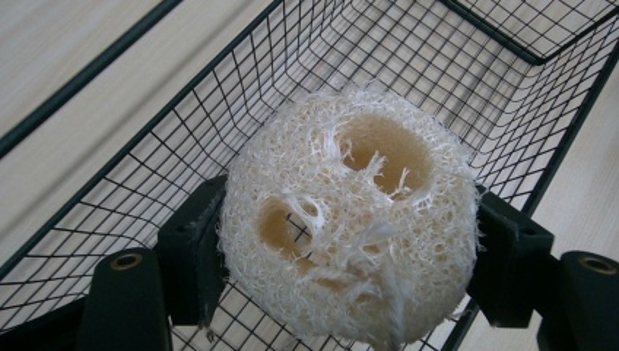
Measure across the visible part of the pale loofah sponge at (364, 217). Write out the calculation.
Physical size ≈ 5.2 cm
Edge pixels: (229, 191), (477, 239)
Size in the image = sqrt((477 - 229)^2 + (239 - 191)^2) = 253 px
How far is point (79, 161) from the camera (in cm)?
19.9
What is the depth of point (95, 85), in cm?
21.1
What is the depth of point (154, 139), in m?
0.206
